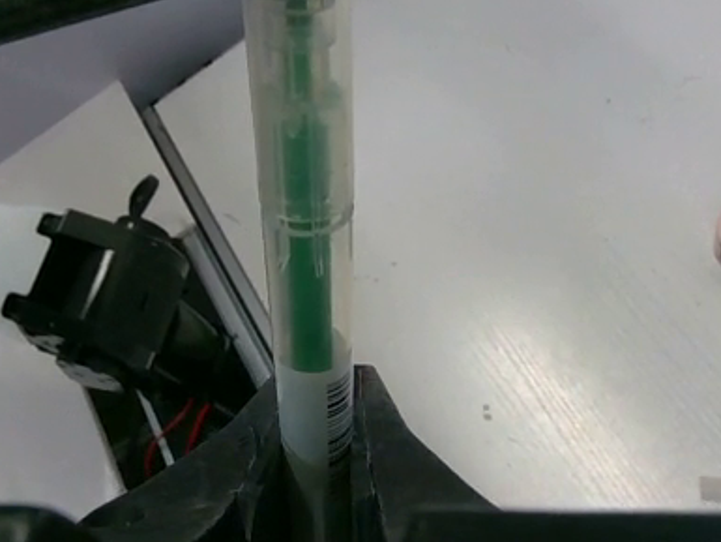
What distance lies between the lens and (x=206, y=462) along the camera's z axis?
0.09 metres

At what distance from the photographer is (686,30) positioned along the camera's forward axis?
19.16 inches

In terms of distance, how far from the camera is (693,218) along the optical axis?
16.87 inches

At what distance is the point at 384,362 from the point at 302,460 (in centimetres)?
35.3

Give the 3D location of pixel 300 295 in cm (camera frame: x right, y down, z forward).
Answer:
(-0.7, 0.3, 8.8)

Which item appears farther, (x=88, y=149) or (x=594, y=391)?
(x=88, y=149)

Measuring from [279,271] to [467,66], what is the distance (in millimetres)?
479

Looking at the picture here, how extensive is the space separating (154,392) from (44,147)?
0.30 meters

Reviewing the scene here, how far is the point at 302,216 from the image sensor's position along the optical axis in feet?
0.27

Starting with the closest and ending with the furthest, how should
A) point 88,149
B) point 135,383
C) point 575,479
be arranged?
point 575,479 < point 135,383 < point 88,149

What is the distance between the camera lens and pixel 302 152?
79mm

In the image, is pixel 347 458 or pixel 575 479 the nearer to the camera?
pixel 347 458

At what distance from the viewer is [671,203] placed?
1.433ft

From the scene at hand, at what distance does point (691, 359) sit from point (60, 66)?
53.6cm

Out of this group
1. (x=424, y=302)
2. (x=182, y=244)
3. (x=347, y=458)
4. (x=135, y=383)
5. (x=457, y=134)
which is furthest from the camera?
(x=182, y=244)

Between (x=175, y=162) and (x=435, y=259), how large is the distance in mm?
245

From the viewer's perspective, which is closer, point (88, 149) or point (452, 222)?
point (452, 222)

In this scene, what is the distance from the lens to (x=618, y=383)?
40.1cm

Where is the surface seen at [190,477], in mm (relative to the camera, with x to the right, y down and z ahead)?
(-20, 24, 86)

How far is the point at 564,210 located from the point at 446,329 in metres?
0.10

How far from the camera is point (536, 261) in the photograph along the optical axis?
0.45 m

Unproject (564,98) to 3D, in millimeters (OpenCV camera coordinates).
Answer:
(137, -115, 495)

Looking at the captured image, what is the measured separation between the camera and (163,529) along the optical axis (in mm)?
68
